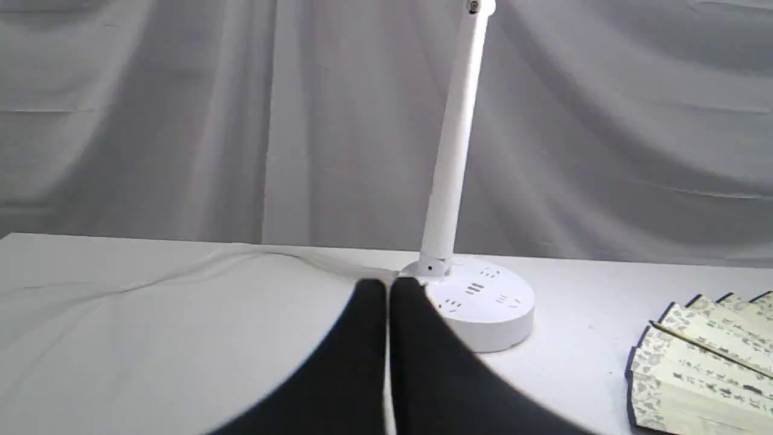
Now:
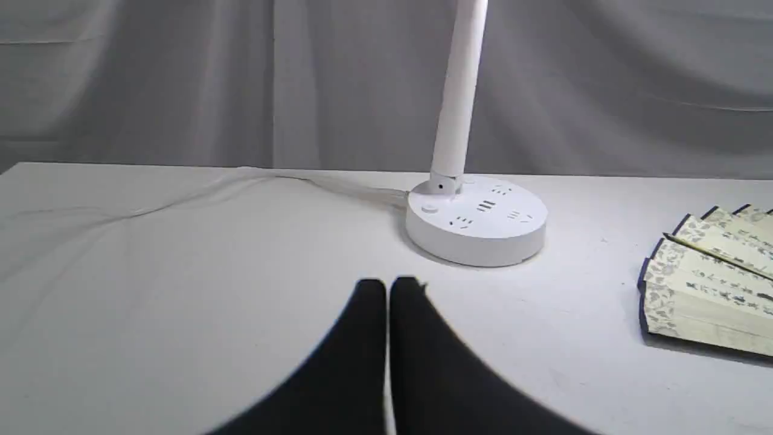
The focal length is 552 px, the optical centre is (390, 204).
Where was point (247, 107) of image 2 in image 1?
[241, 180]
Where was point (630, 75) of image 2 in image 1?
[613, 161]
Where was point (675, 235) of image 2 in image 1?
[661, 323]
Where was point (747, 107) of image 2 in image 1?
[726, 194]
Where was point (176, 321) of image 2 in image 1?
[160, 403]
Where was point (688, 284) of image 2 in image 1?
[675, 374]
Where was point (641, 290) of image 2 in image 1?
[628, 380]
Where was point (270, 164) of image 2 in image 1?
[260, 241]
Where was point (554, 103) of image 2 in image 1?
[540, 185]
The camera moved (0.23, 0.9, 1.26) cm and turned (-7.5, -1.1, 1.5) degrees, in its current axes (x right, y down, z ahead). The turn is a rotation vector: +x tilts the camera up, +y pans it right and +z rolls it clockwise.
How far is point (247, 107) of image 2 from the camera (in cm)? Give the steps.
In image 1: (241, 180)
Lens distortion: small
Corrected for the turn = (241, 180) rotated by (7.5, 1.1, -1.5) degrees = (249, 111)
Parallax in y = 111 - 107 = 4 px, too small to triangulate
Depth by eye ≈ 138.4 cm
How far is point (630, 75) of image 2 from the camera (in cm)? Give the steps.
In image 1: (613, 161)
Lens distortion: small
Corrected for the turn = (613, 161) rotated by (7.5, 1.1, -1.5) degrees = (628, 80)
Parallax in y = 80 - 75 = 5 px, too small to triangulate
Depth by eye ≈ 148.3 cm
